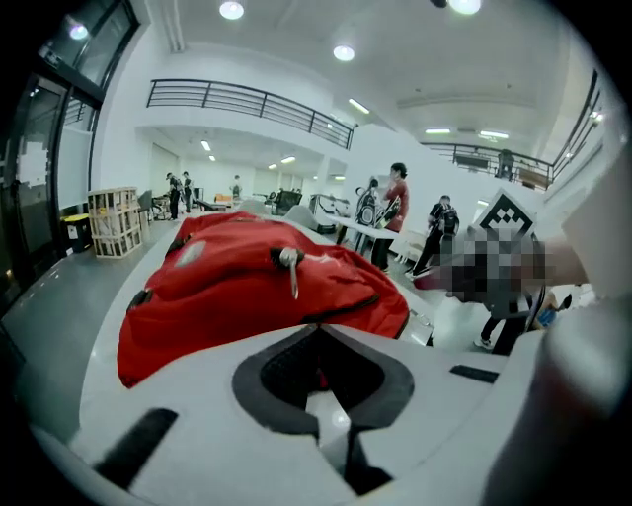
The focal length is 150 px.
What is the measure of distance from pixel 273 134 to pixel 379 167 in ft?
9.468

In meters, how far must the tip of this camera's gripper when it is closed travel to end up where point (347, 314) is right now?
0.114

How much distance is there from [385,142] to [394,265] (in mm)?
3244

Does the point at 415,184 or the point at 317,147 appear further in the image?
the point at 317,147

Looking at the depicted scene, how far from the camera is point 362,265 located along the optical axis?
0.417m

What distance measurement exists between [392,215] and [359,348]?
1651 mm

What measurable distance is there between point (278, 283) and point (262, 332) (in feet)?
0.148

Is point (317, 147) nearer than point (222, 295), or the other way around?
point (222, 295)

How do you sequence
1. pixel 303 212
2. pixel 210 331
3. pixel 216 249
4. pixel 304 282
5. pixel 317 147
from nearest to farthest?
1. pixel 210 331
2. pixel 216 249
3. pixel 304 282
4. pixel 303 212
5. pixel 317 147

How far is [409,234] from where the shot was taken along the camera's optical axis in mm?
2868

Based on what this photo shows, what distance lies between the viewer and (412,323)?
9.86 inches

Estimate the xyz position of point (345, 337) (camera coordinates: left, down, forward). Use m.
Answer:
(-0.017, 0.052, 0.083)

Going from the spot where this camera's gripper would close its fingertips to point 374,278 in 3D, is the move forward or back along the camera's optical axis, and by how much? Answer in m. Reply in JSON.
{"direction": "forward", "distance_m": 0.203}

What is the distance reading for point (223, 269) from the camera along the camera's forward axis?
0.092 metres

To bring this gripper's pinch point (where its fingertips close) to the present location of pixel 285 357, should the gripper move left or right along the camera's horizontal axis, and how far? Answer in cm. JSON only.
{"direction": "left", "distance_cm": 2.4}

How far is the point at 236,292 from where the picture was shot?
0.095 metres

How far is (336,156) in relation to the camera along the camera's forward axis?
413.1 centimetres

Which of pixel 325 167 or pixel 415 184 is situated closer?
pixel 415 184

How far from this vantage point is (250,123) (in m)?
2.771

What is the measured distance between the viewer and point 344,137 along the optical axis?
4.122 metres

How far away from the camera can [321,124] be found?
11.880ft

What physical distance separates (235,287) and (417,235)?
11.108ft

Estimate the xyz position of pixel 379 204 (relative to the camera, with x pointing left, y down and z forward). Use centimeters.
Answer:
(-63.9, -48.9, 140.7)

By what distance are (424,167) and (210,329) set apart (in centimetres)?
403.1

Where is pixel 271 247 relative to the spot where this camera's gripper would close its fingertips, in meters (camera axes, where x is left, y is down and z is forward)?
(0.044, -0.057, 0.004)

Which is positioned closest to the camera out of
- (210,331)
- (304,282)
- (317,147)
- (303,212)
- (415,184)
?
(210,331)

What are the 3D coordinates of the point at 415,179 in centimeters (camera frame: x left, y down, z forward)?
(-221.6, -164.0, 280.1)
